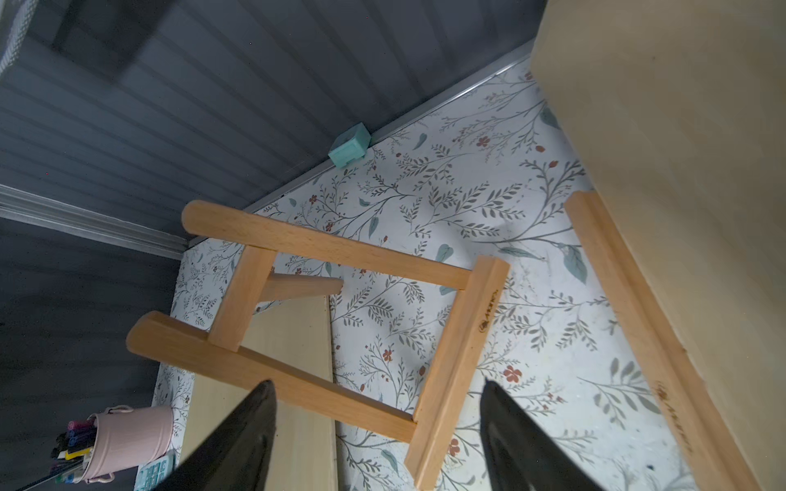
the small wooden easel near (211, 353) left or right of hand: Left.
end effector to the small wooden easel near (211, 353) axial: 5.4 cm.
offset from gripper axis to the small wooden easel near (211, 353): Left by 10.1 cm / down by 4.0 cm.
